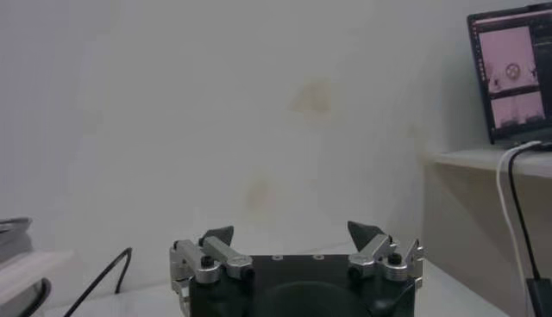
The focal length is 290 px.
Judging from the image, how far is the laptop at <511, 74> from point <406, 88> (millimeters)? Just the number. 191
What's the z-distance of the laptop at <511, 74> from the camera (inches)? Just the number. 22.1
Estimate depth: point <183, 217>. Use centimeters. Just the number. 59.0
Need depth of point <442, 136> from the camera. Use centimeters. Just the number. 66.1
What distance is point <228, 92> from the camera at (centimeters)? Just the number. 58.3
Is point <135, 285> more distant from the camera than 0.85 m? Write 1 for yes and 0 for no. 0
